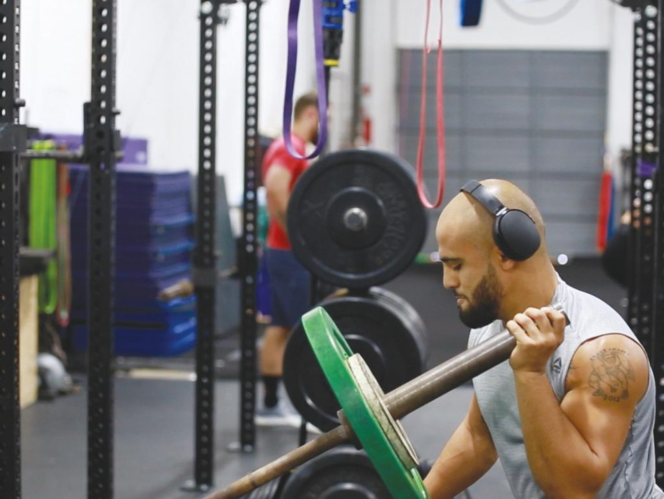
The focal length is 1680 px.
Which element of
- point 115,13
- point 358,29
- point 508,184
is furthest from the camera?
point 358,29

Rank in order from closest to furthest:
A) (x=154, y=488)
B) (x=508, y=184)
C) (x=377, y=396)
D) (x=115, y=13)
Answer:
(x=377, y=396)
(x=508, y=184)
(x=115, y=13)
(x=154, y=488)

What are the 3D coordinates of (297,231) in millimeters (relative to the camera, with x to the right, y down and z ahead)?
(-110, -55, 5326)

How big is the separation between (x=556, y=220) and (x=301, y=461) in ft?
62.3

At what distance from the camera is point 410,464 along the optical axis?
97.0 inches

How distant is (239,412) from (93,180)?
3182 mm

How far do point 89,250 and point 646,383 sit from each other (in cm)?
231

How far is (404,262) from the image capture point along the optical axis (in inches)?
206

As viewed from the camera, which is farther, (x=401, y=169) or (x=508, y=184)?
(x=401, y=169)

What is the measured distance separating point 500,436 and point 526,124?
1838 cm

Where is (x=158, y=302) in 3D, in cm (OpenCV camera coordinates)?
(-104, 32, 1013)

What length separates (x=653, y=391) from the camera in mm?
2921

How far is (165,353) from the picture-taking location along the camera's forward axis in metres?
10.3

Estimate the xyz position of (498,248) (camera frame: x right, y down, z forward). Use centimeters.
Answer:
(29, 0, 290)

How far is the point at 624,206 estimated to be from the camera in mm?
20317

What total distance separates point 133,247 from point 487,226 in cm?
745

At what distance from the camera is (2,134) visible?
12.6ft

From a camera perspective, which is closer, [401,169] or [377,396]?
[377,396]

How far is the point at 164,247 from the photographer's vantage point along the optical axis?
1050 cm

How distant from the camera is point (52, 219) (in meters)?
9.05

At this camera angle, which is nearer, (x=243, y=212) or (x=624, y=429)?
(x=624, y=429)

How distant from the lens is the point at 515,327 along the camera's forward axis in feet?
8.45

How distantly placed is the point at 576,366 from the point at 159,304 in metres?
7.46
